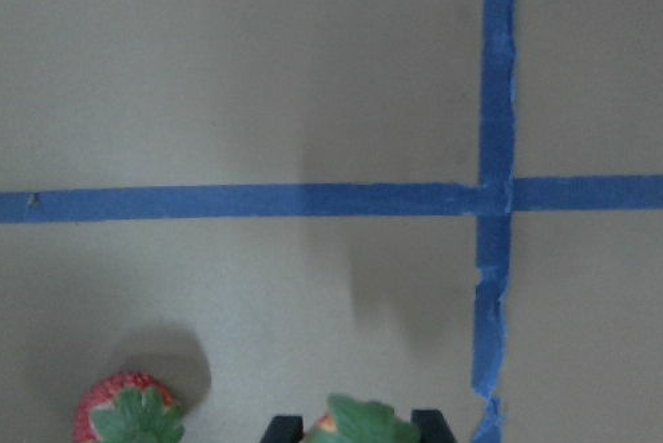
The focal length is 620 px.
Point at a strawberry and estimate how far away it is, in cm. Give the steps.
Position in the image: (126, 431)
Edge pixels: (74, 426), (182, 426)
Span in the image = 182 − 74 = 108 px
Physical span ≈ 3.0 cm
Depth = focal length × physical span / span in the image = 620 × 3.0 / 108 = 17.2 cm
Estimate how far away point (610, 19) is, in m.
0.164
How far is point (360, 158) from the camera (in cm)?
17.8
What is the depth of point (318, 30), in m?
0.171
